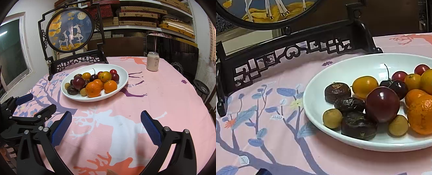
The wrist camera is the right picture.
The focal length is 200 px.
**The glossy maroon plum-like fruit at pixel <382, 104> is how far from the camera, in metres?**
0.207

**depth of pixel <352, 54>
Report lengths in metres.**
0.506

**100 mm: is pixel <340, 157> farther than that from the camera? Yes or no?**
Yes

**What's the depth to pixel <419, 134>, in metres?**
0.212

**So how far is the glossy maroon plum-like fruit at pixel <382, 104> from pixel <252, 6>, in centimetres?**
34.2

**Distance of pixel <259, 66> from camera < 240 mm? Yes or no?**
No

